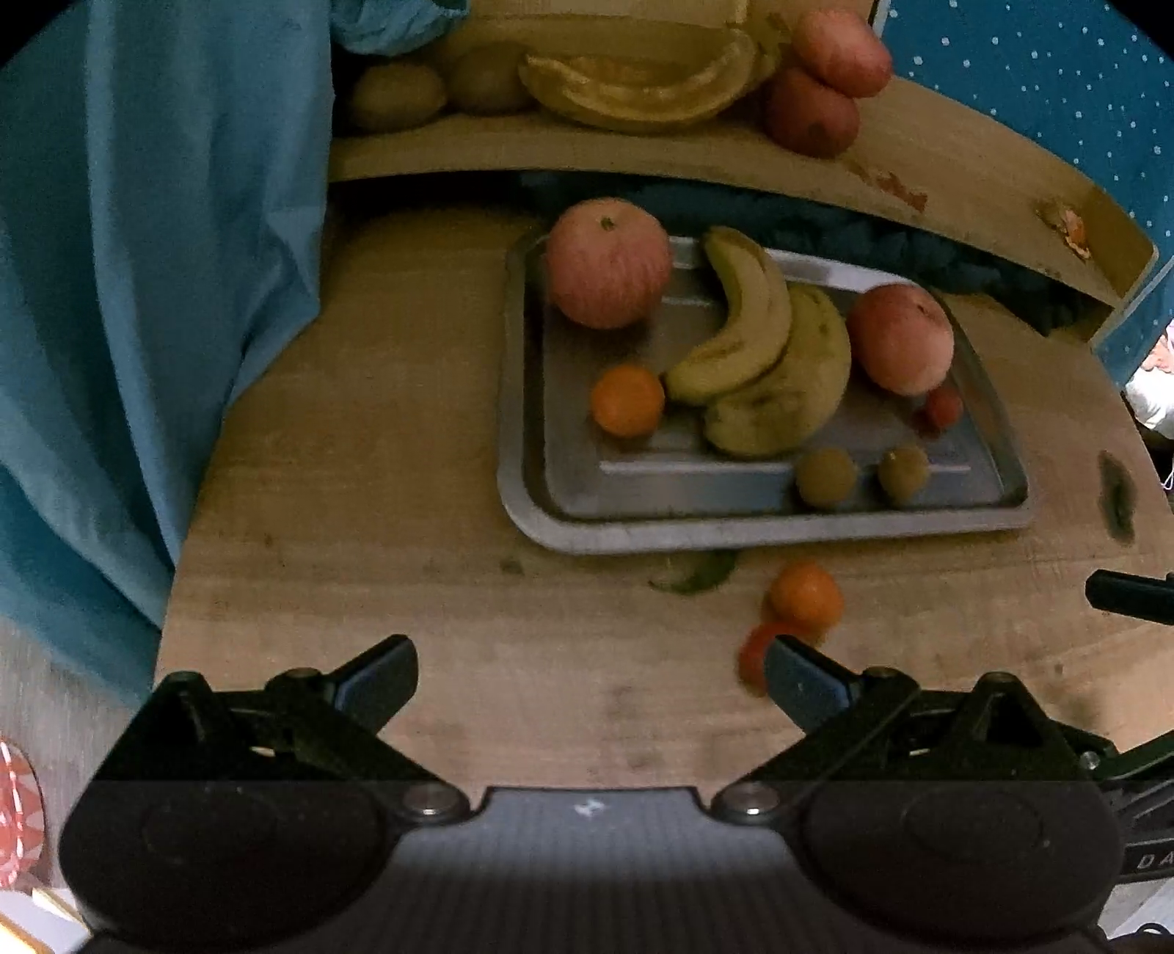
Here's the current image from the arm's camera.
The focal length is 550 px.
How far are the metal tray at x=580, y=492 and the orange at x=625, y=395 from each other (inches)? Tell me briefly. It comes to 1.8 inches.
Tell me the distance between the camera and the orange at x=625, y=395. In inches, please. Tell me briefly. Approximately 9.2 inches.
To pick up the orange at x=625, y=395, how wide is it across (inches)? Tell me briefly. Looks like 1.3 inches.
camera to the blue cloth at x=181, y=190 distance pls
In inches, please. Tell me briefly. 6.3 inches from the camera.
